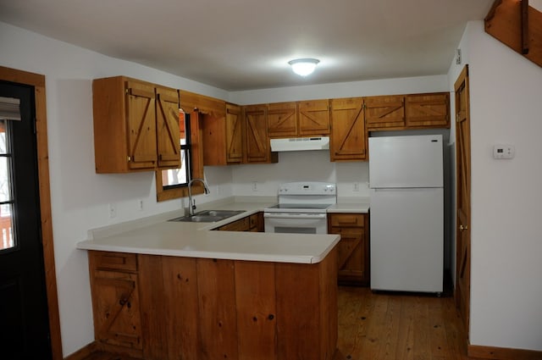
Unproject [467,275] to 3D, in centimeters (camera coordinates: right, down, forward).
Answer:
(154, 75, 329)

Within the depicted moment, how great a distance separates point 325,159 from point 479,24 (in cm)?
281

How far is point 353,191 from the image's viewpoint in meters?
5.38

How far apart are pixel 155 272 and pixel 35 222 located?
881 mm

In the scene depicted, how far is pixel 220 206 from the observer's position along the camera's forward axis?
5.40 m

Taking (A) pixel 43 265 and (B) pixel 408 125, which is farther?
(B) pixel 408 125

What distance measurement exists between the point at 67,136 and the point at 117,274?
1.10 m

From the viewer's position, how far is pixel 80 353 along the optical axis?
10.4 ft

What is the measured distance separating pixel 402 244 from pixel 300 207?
52.3 inches

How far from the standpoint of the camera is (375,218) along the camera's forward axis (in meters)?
4.57

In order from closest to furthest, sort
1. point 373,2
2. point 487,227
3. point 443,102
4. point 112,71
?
point 373,2 < point 487,227 < point 112,71 < point 443,102

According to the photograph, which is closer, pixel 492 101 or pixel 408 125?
pixel 492 101

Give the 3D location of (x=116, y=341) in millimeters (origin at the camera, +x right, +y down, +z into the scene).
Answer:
(-1202, 1258, 3252)

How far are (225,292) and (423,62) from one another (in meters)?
3.03

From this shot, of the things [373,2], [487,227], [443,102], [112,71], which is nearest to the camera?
[373,2]

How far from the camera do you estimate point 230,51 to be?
11.7 ft

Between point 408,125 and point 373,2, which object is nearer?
point 373,2

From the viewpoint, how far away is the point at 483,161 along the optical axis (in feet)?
9.76

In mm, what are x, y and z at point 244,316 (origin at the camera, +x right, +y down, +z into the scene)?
(-181, 924, 2834)

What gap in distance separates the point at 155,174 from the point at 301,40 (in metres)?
1.92

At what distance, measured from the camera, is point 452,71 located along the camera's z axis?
14.1ft

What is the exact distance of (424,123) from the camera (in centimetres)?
482

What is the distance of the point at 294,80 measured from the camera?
5.10m
